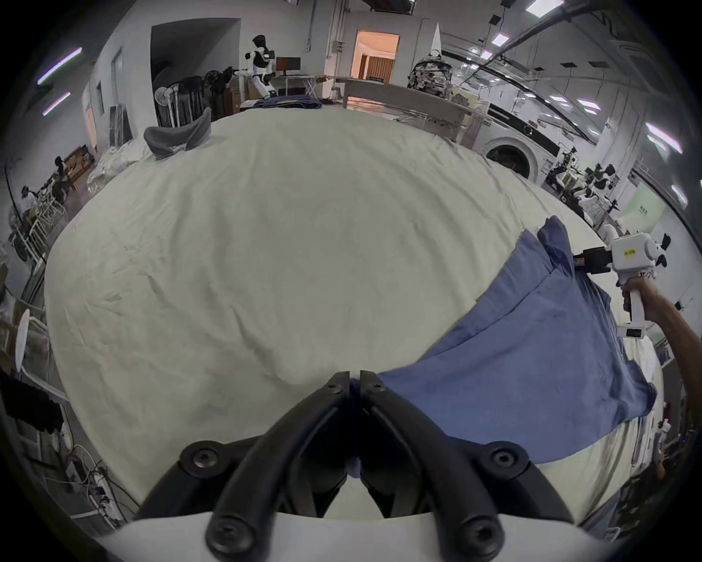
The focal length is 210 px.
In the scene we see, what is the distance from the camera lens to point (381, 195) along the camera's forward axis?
0.885ft

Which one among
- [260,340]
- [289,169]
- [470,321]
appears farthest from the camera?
[289,169]

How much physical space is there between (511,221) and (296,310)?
0.406 m

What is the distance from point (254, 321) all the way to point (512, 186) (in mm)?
716

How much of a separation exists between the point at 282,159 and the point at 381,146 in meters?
0.226

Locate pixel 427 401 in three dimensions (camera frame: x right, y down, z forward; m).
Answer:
(0.058, 0.091, 0.136)

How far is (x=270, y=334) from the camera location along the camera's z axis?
14.9cm

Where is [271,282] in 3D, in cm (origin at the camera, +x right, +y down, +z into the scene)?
(-6.9, 0.1, 17.2)

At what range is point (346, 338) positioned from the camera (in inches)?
6.15

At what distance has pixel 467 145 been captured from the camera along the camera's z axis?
1030 millimetres

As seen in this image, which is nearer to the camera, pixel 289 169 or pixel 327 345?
pixel 327 345

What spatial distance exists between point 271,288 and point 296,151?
0.937ft

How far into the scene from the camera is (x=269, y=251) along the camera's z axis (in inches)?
7.43

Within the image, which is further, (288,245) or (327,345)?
(288,245)

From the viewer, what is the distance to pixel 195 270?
165 mm

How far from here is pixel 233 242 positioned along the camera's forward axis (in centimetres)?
18.9

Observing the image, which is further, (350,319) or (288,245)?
(288,245)

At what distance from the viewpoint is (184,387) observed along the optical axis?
112 millimetres

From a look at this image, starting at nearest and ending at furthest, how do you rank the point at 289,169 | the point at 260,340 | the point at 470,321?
the point at 260,340 < the point at 470,321 < the point at 289,169

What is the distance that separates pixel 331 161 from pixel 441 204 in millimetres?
191

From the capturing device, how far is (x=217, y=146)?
0.320m

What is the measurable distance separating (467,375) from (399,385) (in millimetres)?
62

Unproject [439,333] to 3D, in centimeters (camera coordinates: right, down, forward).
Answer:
(7.7, 4.5, 17.0)
